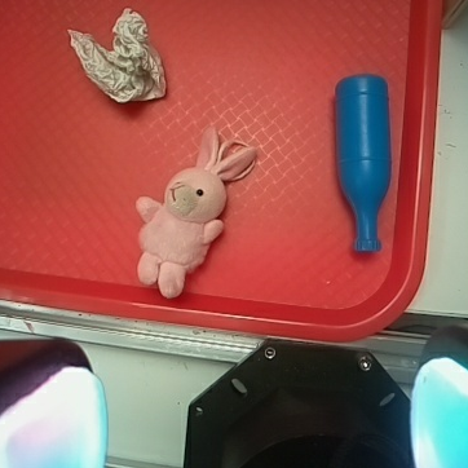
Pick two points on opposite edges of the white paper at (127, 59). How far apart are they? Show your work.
Real size ≈ 4.6 cm
Endpoints: (87, 74), (155, 49)
Apparent size = √((155 − 87)² + (74 − 49)²) = 72 px
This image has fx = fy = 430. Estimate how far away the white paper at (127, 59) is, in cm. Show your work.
Depth = focal length × real size ÷ apparent size = 430 × 4.6 ÷ 72 = 27.5 cm
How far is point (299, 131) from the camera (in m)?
0.292
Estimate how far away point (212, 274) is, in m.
0.285
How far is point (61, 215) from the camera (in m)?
0.292
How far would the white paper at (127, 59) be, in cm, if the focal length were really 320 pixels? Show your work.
Depth = focal length × real size ÷ apparent size = 320 × 4.6 ÷ 72 = 20.4 cm
